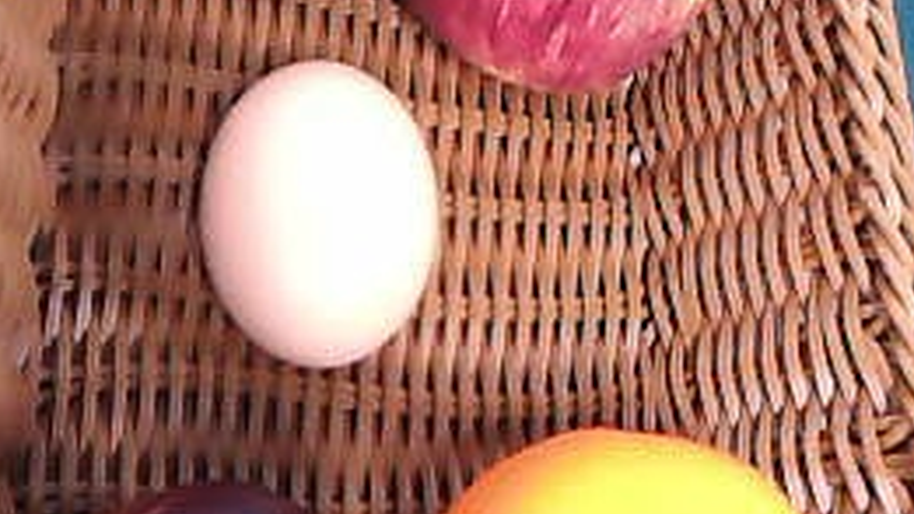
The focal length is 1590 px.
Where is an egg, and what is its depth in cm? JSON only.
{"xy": [320, 194], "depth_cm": 28.0}
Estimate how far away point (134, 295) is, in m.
0.302
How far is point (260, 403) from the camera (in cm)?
30.4
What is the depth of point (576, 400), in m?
0.329
